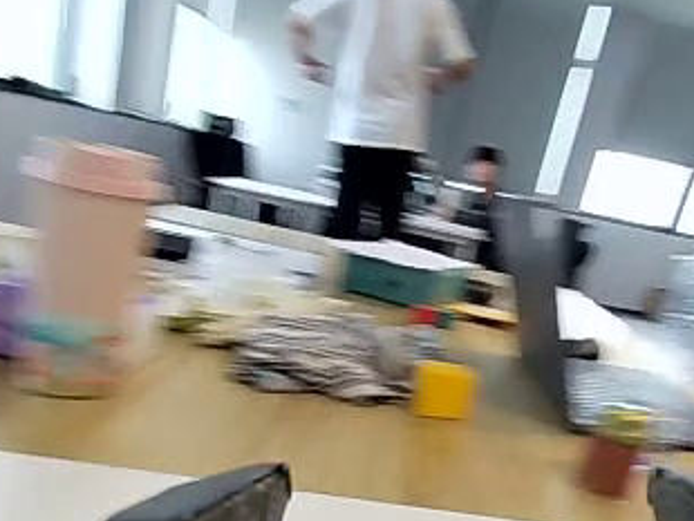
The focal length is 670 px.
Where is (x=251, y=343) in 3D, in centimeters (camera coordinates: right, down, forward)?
(-9.4, 8.3, 69.1)

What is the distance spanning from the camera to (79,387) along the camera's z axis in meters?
0.53

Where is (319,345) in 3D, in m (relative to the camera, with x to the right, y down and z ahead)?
(-0.028, 0.085, 0.690)

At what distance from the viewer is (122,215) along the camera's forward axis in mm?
539

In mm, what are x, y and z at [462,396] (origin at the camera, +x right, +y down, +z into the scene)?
(101, 119, 586)

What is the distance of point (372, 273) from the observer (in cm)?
108.8

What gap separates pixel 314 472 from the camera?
0.45 m

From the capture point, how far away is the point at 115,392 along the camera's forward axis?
0.55 metres

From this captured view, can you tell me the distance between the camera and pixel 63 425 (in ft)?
1.57

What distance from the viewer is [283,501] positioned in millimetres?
97

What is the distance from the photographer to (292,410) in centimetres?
56.2

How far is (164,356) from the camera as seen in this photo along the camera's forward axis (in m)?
0.65
